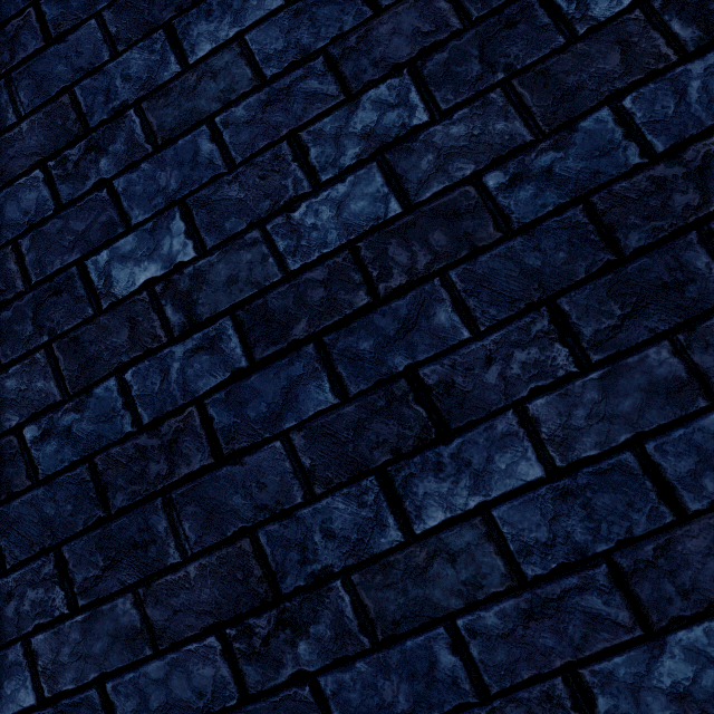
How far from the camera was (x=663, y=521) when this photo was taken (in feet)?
2.59

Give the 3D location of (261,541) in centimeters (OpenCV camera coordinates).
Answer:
(-25, 48, 93)

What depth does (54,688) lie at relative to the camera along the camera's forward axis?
984 millimetres

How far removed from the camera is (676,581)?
776 mm

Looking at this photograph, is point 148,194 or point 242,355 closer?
point 242,355

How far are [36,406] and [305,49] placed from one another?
1.32 metres

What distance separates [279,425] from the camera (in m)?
0.95

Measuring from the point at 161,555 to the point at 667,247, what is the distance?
150 centimetres

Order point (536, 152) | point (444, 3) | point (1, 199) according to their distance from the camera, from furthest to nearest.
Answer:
point (1, 199)
point (444, 3)
point (536, 152)

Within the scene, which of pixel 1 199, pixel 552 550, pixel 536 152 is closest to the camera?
pixel 552 550

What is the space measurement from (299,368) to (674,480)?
35.7 inches

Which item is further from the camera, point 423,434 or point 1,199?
point 1,199

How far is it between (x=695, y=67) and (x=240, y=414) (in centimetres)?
143

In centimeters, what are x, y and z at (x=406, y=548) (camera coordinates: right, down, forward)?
(12, 47, 87)

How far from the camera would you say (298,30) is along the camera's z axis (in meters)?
1.05

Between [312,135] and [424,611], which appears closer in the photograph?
[424,611]

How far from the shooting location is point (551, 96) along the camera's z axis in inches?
35.9

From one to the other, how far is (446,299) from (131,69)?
1.23m

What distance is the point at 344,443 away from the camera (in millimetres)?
918

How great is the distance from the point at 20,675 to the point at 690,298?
79.0 inches

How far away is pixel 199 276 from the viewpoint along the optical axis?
1.03m

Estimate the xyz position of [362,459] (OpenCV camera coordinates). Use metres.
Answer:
(0.01, 0.26, 0.91)

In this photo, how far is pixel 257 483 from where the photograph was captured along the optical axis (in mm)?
945
